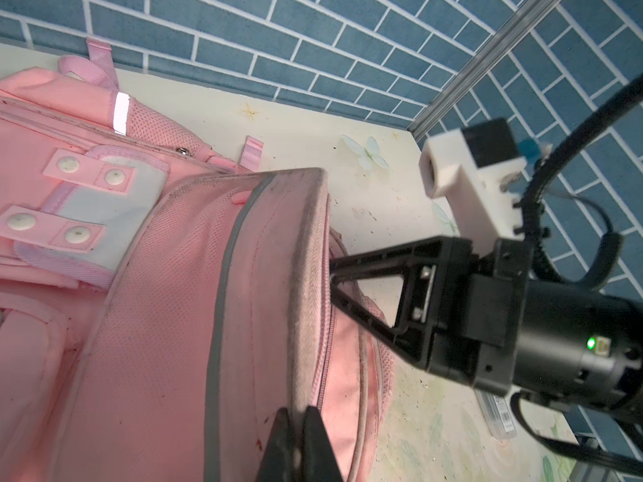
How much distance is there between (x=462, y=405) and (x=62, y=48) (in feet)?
2.338

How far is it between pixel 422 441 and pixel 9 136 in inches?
20.08

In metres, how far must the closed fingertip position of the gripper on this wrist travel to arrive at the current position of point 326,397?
0.100

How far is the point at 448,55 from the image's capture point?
63.0 cm

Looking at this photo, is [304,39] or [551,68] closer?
[304,39]

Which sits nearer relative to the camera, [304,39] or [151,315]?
[151,315]

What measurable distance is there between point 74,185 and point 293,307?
221mm

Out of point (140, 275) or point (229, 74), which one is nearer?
point (140, 275)

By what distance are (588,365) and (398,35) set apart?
56.4 cm

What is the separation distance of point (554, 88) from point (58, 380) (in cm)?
82.8

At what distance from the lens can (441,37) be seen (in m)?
0.580

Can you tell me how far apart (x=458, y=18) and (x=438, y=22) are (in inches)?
1.73

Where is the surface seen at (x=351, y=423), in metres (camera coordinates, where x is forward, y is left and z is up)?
(0.185, -0.021, -0.122)

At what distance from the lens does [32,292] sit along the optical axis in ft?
0.505

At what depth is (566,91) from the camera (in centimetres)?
58.1

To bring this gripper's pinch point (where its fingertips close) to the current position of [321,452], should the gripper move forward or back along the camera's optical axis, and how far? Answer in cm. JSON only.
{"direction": "back", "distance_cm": 2.1}

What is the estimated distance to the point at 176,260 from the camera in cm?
18.5

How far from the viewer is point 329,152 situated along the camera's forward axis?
0.514m

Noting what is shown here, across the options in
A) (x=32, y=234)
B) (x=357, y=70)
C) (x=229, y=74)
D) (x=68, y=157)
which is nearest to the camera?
(x=32, y=234)

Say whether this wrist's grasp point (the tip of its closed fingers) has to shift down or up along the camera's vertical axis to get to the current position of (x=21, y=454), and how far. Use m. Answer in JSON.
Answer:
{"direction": "down", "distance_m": 0.044}

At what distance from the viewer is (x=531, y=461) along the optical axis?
43.2 centimetres

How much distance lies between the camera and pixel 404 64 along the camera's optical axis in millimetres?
597

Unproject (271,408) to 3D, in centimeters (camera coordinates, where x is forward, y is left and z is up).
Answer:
(8.5, 1.7, -5.2)

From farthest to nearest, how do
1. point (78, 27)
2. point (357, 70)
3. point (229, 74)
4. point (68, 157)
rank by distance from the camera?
1. point (357, 70)
2. point (229, 74)
3. point (78, 27)
4. point (68, 157)

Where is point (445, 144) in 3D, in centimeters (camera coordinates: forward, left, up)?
(17.9, -7.5, 5.4)

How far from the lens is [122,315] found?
0.158m

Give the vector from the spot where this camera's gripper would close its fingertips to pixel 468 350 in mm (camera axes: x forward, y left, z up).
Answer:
(42, -79, 10)
